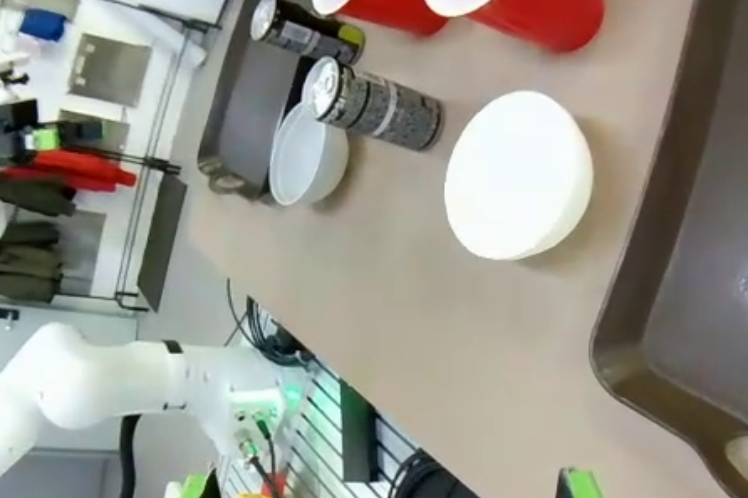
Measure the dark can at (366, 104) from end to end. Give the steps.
Physical size ≈ 12.1 cm
Endpoints: (305, 82), (438, 131)
Size in pixels = sqrt((438 - 305)^2 + (131 - 82)^2) = 142 px
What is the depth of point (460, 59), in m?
0.502
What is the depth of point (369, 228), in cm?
58.3
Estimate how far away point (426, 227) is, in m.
0.515
